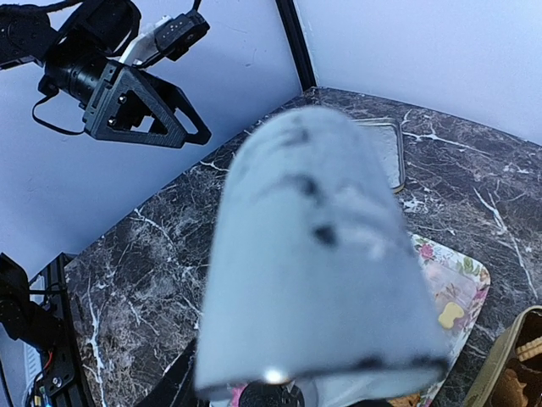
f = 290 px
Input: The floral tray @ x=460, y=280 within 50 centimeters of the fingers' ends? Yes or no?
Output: Yes
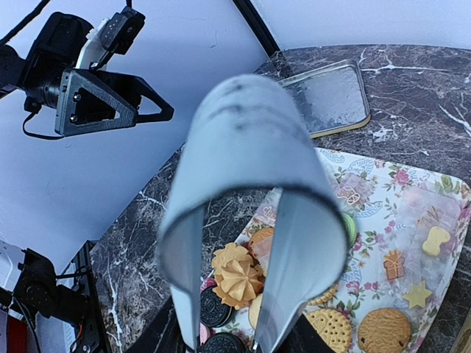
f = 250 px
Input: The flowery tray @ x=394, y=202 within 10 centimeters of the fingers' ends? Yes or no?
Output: No
